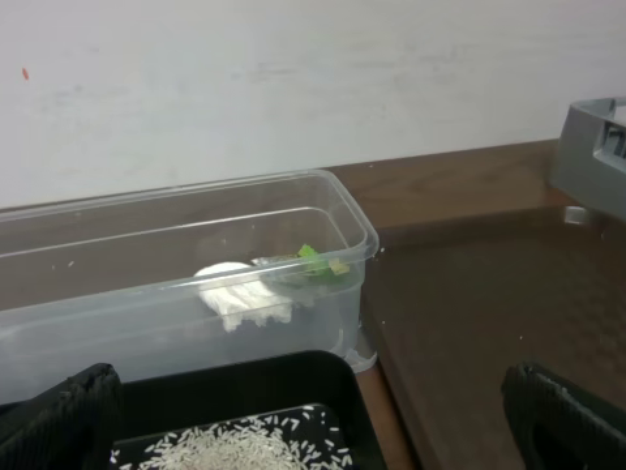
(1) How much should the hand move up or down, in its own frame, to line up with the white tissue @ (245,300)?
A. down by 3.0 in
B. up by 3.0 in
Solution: A
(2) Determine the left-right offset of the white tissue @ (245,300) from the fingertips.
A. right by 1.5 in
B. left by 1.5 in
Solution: B
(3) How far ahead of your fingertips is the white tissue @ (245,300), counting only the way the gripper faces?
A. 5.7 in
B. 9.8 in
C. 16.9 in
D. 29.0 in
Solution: A
